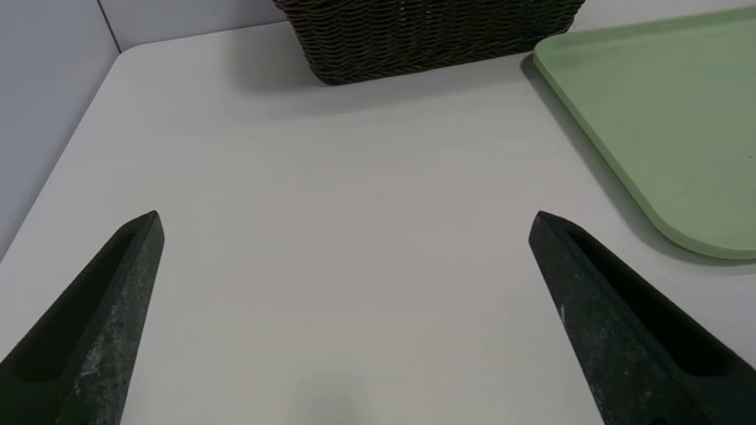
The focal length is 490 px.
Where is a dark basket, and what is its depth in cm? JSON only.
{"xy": [406, 19], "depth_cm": 39.6}
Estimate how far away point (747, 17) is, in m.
0.410
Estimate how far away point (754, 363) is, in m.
0.225
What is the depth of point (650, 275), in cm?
26.4
